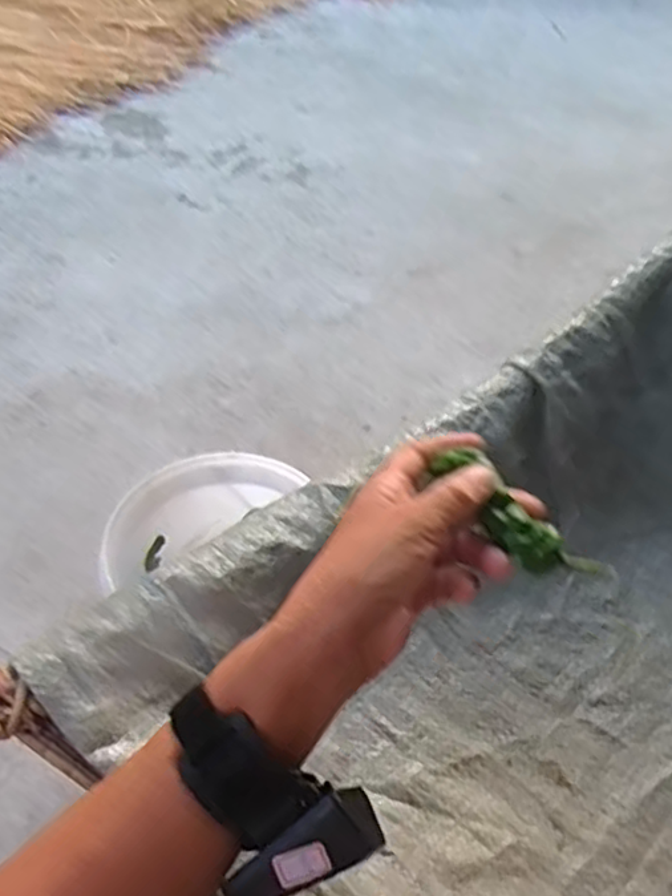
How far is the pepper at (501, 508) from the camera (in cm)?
39.3
